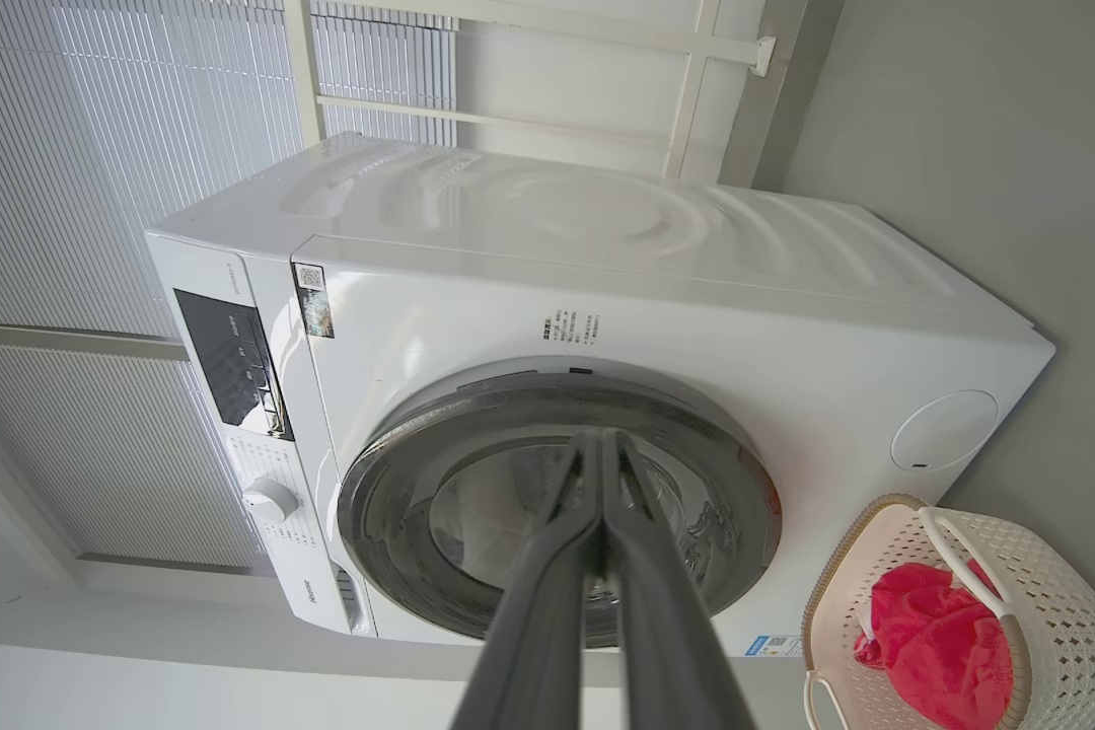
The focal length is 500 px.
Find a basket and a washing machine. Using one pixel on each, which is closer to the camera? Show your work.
Basket: pixel (1073, 608), depth ≈ 32.3 cm
Washing machine: pixel (647, 304), depth ≈ 40.1 cm
Compare the depths: 32.3 < 40.1
Closer: basket
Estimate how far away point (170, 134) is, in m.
1.039
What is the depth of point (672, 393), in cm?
42.0
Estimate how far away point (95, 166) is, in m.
1.066
